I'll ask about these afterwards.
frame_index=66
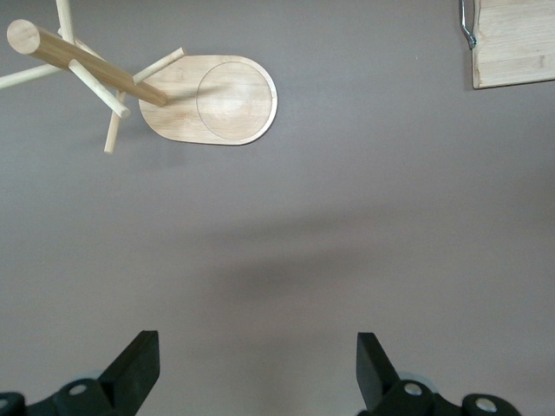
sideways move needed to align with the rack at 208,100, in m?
left: 0.103 meters
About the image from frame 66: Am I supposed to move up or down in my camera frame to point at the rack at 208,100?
up
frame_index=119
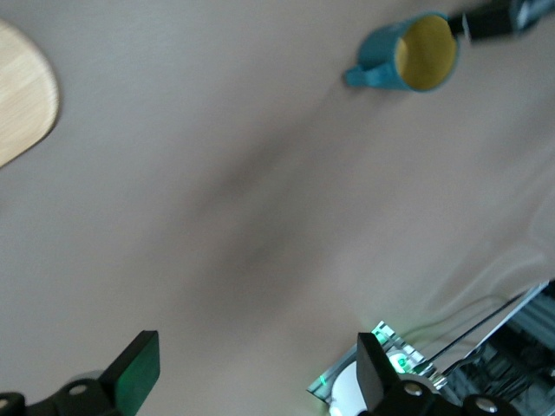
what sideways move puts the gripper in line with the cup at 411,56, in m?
right: 0.178 meters
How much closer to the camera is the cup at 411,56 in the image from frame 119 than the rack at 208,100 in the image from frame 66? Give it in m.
0.100 meters
